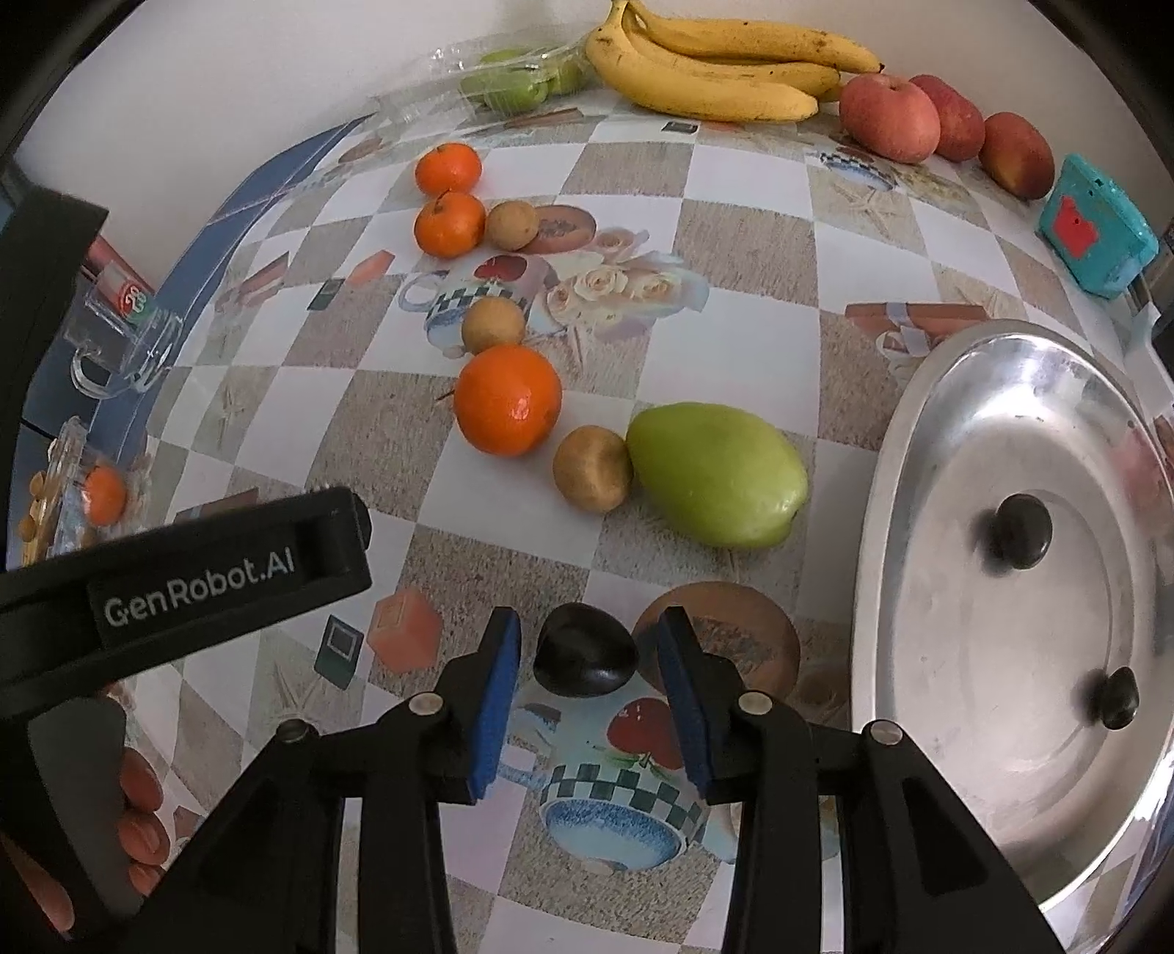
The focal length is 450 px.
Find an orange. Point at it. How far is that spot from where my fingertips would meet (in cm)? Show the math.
Where the fingertips would meet: at (588, 628), depth ~ 12.9 cm
Orange: at (507, 398), depth ~ 13.0 cm
Forward = object depth - fingertip depth = 13.0 - 12.9 = 0.1 cm
Right of the fingertips ~ -2.4 cm
Down from the fingertips ~ -6.8 cm
Straight-line distance = sqrt(forward**2 + right**2 + down**2) = sqrt(0.1**2 + (-2.4)**2 + (-6.8)**2) = 7.2 cm
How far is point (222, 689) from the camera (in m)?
0.151
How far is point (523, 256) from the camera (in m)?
0.190
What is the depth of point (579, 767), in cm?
12.1
